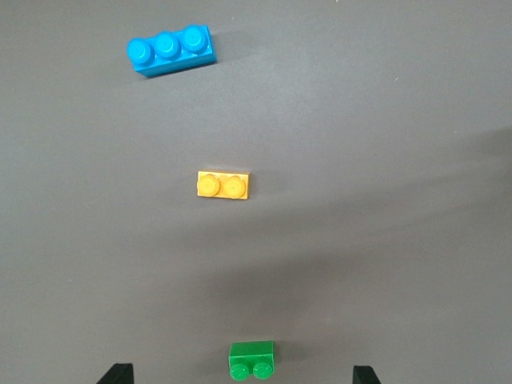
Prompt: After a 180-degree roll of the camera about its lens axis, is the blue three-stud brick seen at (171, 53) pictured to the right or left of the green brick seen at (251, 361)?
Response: right

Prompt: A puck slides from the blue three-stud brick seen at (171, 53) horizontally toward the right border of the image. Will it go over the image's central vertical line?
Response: yes

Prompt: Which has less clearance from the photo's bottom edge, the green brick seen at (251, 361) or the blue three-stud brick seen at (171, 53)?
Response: the green brick

